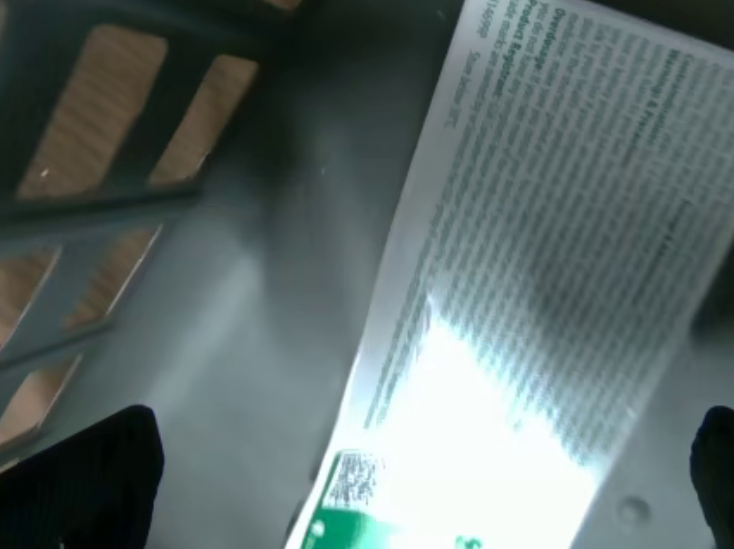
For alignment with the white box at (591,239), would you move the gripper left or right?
right

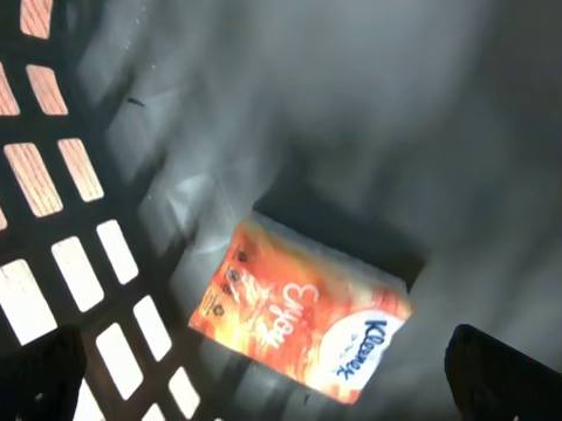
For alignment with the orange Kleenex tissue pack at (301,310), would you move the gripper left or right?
right

